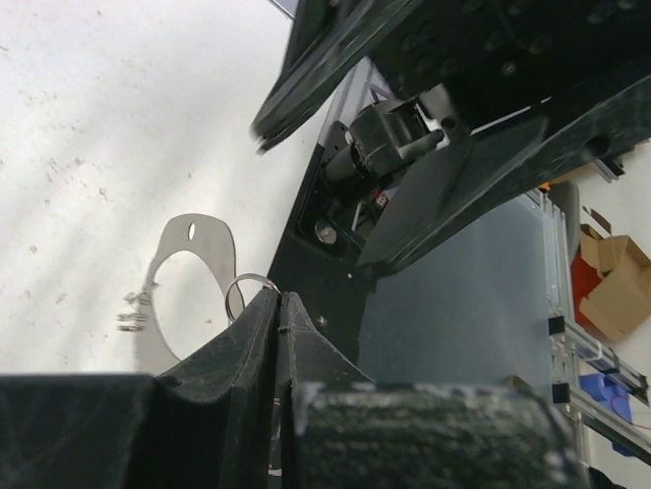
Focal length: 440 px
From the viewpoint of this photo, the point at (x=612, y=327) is 223.1 cm away.
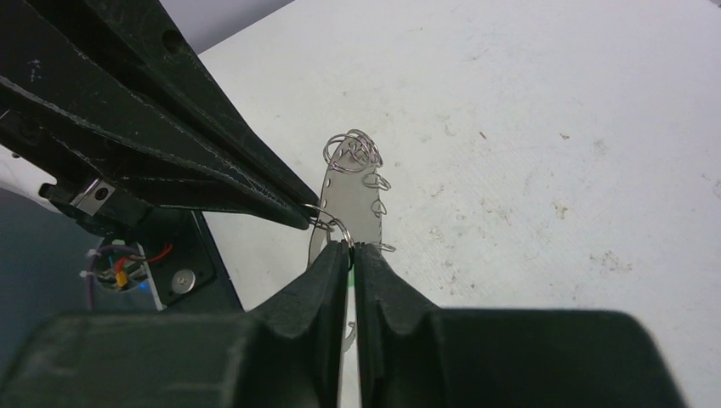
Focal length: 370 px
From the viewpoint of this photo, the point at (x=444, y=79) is 49.1 cm away.
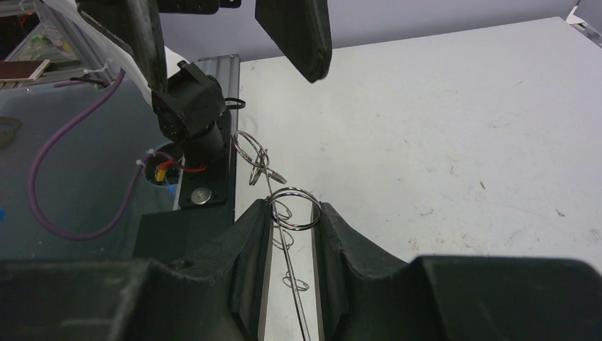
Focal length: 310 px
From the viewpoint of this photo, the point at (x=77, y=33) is 57.8 cm away.
